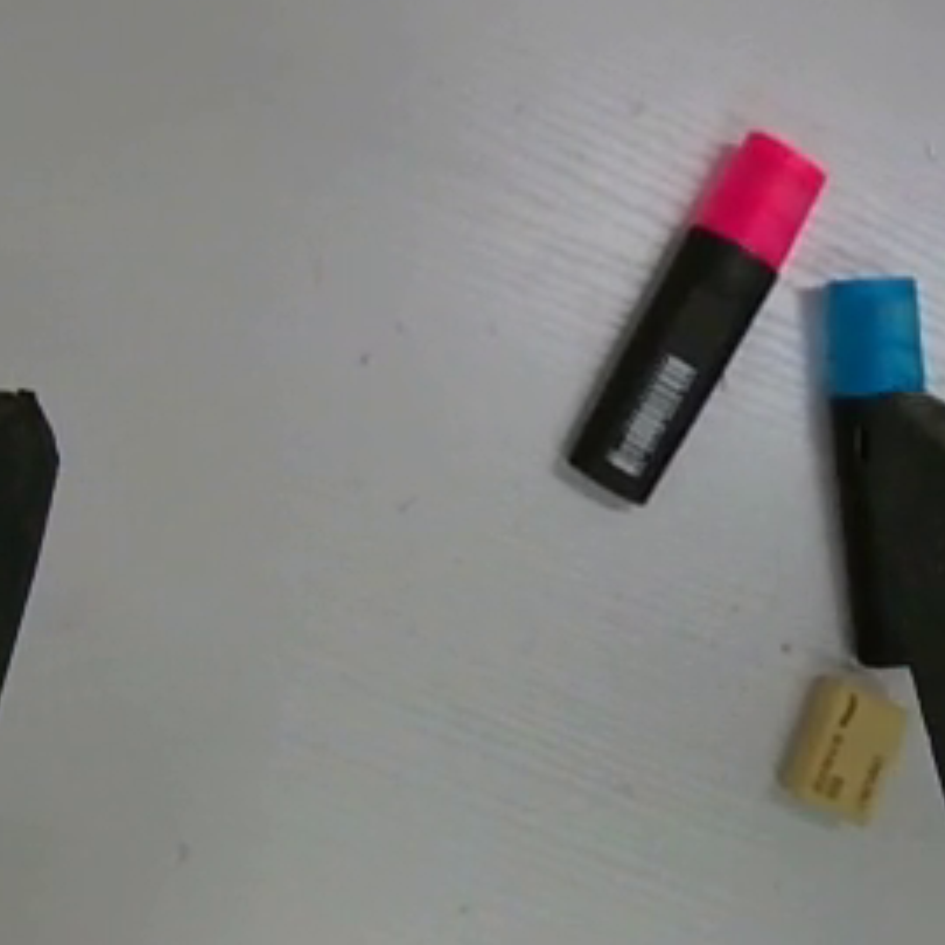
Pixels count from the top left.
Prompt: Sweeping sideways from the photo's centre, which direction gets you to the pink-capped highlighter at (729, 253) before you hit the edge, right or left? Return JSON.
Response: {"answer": "right"}

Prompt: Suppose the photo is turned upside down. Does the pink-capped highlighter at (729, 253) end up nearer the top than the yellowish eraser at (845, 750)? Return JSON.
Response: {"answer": "no"}

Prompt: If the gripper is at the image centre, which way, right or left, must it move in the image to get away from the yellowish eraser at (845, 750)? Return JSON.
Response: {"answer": "left"}

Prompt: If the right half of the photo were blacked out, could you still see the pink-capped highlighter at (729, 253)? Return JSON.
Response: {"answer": "no"}

